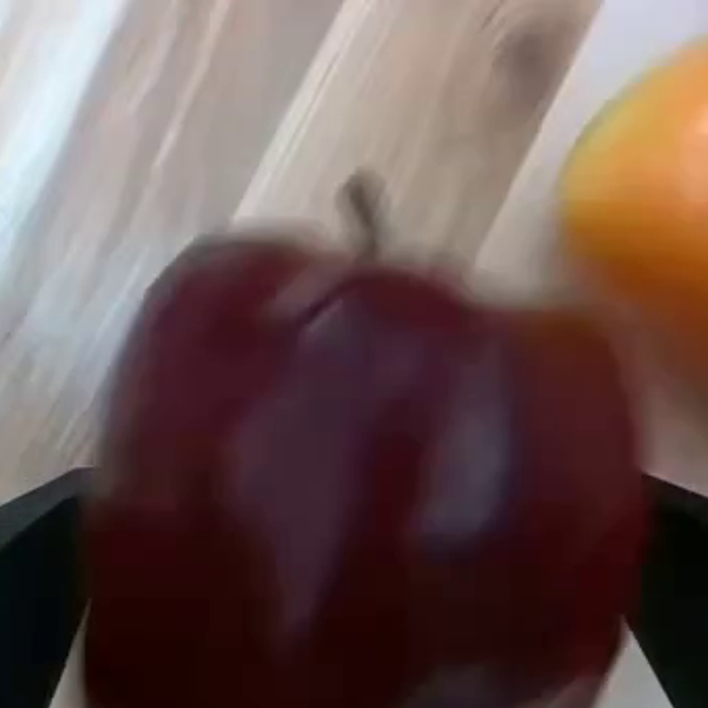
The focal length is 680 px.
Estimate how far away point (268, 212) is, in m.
0.128
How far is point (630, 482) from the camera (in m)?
0.085
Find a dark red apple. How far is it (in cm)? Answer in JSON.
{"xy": [370, 488], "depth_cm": 7.4}
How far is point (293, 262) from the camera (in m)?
0.089
